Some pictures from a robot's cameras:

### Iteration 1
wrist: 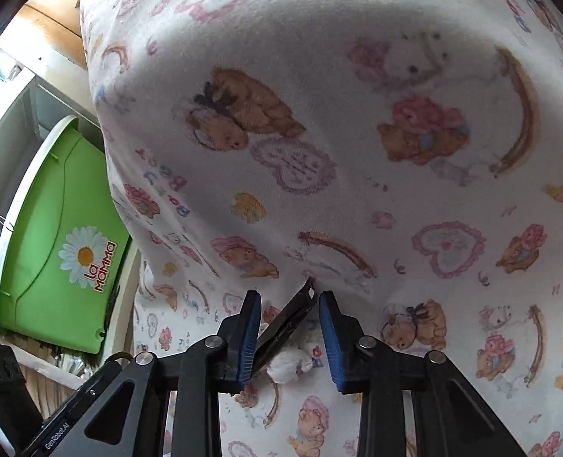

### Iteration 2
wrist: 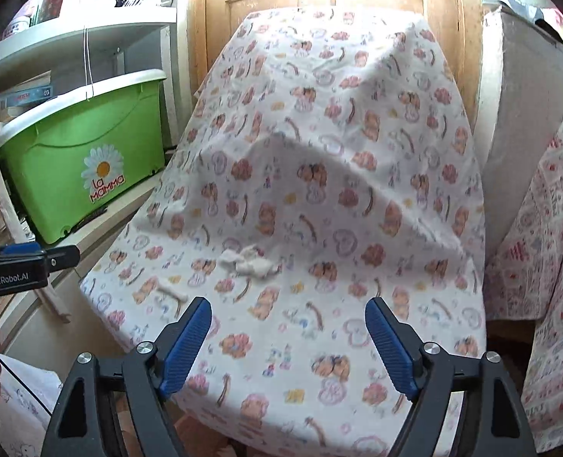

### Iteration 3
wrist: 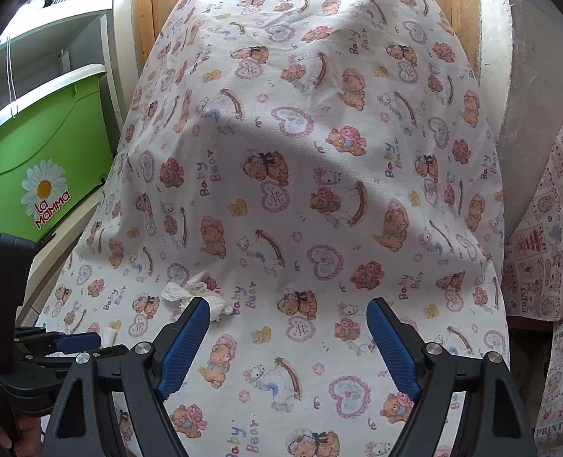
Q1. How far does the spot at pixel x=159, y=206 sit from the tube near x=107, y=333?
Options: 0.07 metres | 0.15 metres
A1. 0.15 metres

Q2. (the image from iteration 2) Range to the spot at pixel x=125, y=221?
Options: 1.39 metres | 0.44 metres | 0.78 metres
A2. 0.44 metres

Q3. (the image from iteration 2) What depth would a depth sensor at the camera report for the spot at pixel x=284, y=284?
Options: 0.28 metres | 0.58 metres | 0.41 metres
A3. 0.28 metres

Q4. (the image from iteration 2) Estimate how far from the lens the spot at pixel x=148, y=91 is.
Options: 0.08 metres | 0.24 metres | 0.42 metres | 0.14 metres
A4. 0.42 metres

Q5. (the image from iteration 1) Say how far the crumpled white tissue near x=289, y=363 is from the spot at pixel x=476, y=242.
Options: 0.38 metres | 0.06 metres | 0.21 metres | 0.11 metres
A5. 0.11 metres

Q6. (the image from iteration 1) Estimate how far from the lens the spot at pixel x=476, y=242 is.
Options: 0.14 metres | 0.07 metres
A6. 0.07 metres

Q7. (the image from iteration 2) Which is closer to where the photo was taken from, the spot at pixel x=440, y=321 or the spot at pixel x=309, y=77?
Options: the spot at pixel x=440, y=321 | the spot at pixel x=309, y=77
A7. the spot at pixel x=440, y=321

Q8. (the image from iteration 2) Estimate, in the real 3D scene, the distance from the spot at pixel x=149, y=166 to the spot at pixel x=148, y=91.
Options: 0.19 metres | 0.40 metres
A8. 0.19 metres

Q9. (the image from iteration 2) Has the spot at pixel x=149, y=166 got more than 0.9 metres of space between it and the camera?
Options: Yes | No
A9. No

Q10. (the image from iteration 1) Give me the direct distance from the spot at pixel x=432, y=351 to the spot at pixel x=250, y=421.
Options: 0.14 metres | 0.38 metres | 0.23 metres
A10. 0.14 metres

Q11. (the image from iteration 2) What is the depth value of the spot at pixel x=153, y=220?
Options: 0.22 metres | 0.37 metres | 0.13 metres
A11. 0.37 metres

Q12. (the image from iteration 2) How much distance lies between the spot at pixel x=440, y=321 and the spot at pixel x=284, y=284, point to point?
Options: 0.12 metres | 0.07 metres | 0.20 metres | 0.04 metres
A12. 0.20 metres

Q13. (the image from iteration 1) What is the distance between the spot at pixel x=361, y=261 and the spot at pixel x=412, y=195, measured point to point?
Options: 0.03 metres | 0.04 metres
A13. 0.04 metres

